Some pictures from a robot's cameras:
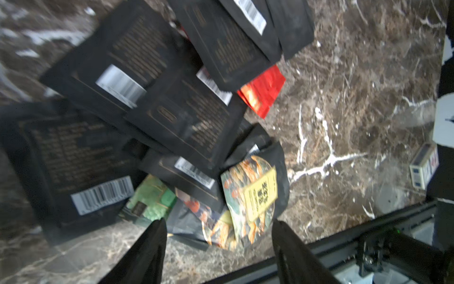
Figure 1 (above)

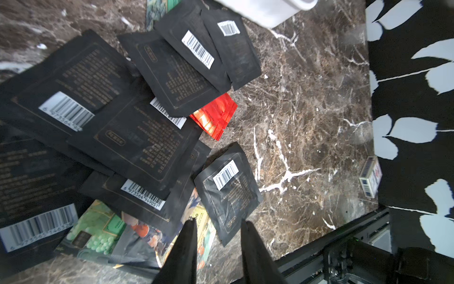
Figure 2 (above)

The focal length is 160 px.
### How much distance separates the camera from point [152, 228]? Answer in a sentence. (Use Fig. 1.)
Along the camera's viewing axis, point [152, 228] is 7.7cm out.

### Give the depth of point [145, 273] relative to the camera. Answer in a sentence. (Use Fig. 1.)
From the lens, point [145, 273] is about 6.3cm away.

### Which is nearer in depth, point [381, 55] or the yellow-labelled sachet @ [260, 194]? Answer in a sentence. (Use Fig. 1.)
Between the yellow-labelled sachet @ [260, 194] and point [381, 55], the nearer to the camera turns out to be the yellow-labelled sachet @ [260, 194].

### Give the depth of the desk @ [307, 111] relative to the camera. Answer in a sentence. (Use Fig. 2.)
The picture puts the desk @ [307, 111] at a depth of 29.9cm.

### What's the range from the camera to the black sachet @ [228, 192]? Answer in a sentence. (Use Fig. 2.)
The black sachet @ [228, 192] is at a depth of 18.9cm.

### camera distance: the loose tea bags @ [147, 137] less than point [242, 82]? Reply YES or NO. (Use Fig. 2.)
YES

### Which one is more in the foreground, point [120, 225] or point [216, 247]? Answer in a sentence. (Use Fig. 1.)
Weighing point [120, 225] against point [216, 247] for camera distance, the nearer is point [120, 225].

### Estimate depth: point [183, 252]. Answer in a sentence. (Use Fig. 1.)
From where the picture was taken, point [183, 252] is about 15.1cm away.

